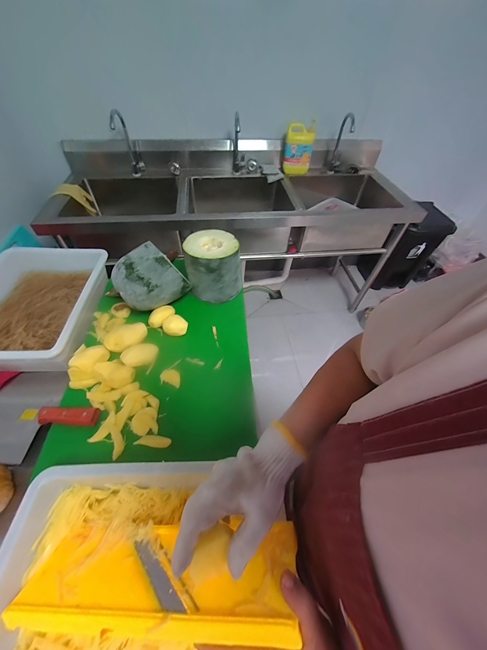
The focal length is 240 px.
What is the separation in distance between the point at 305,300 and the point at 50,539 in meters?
1.897

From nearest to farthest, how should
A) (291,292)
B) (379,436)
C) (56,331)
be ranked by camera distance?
1. (379,436)
2. (56,331)
3. (291,292)

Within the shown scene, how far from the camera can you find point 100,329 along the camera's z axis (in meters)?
0.634

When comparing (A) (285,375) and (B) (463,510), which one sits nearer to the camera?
(B) (463,510)

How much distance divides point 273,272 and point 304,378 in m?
0.934

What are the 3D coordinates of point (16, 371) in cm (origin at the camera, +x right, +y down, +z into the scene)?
(-53.5, 10.9, 57.5)

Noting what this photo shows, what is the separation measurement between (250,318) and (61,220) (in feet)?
4.038

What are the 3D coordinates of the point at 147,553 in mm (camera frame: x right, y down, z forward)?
(-124, 295, 315)

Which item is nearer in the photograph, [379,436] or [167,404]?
[379,436]

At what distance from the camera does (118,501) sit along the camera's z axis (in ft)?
1.246

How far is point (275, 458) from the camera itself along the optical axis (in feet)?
0.956

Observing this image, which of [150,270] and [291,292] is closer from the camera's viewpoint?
[150,270]

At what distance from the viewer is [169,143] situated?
1.366 m

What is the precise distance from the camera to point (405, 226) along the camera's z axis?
127.9 centimetres

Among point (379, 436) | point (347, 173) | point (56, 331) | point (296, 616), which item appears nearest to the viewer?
point (379, 436)

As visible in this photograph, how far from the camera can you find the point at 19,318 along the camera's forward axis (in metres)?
0.616

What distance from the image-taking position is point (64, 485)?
38.6 cm

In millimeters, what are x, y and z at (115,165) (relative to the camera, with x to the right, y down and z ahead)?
(-732, -913, 1394)

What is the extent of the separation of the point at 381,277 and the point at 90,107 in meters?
2.610

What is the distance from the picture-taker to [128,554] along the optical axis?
319 millimetres

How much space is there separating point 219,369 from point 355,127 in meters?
1.550

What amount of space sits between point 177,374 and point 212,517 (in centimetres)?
34.0

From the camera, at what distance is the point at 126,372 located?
0.537 meters
